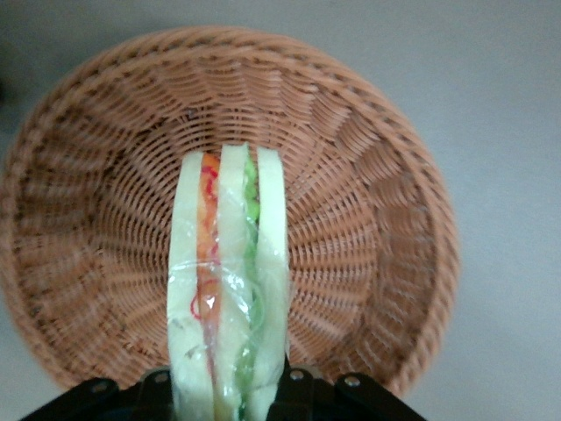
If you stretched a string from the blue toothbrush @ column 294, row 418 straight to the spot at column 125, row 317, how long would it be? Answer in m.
No blue toothbrush in this image
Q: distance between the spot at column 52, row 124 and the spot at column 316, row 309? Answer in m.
0.21
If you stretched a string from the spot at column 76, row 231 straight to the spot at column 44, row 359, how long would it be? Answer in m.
0.08
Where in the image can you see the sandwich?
column 230, row 289
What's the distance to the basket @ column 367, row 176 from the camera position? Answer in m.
0.23
